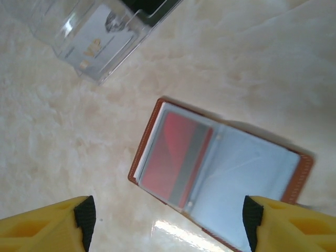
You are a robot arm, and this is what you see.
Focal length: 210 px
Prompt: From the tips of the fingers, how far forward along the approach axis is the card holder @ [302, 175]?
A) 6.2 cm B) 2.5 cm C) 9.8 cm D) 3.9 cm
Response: A)

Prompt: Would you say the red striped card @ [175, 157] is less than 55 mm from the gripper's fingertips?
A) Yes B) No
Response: B)

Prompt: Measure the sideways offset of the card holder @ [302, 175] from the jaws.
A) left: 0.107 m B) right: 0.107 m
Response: B)

